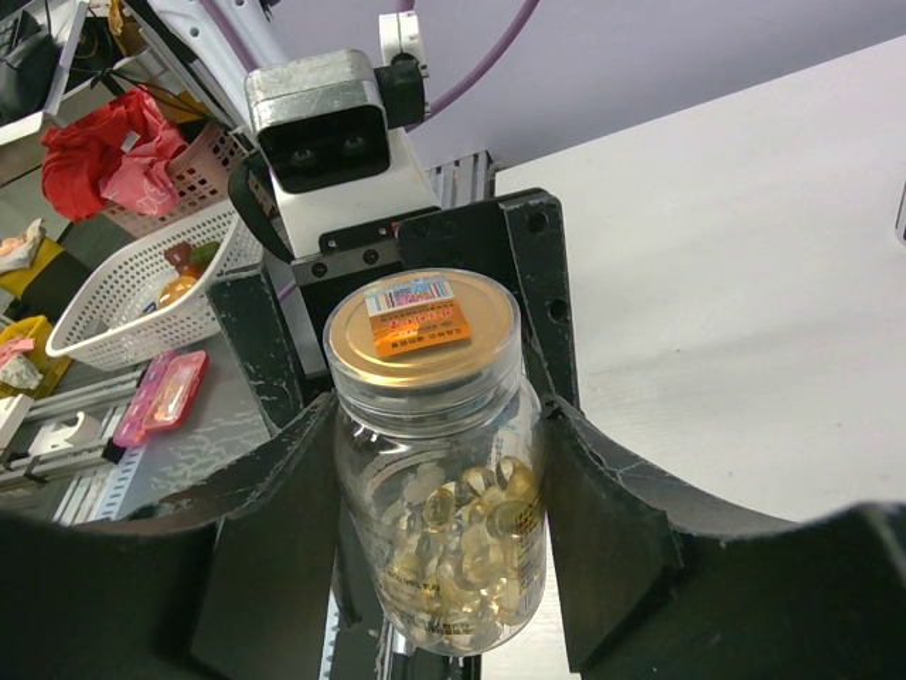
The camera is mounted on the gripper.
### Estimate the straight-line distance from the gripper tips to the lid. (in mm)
46 mm.

